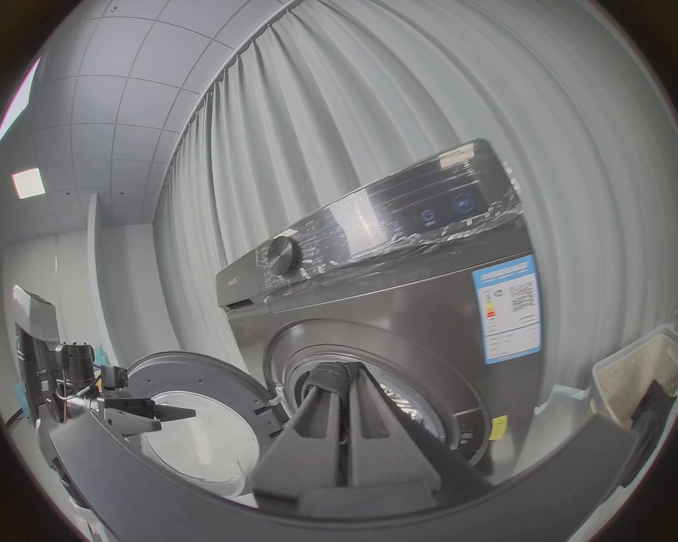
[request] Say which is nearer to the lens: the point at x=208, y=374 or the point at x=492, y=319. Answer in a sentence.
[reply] Comparing the point at x=208, y=374 with the point at x=492, y=319, the nearer to the camera is the point at x=492, y=319.
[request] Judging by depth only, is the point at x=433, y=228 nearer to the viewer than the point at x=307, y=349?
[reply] Yep.
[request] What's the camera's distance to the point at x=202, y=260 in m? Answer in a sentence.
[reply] Seen from the camera, the point at x=202, y=260 lies at a depth of 1.341 m.
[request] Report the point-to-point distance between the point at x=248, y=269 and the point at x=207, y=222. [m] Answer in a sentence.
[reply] A string stretched from the point at x=248, y=269 to the point at x=207, y=222 would measure 1.256 m.
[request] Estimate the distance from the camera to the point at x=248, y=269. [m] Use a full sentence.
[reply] The camera's distance to the point at x=248, y=269 comes out to 0.336 m.
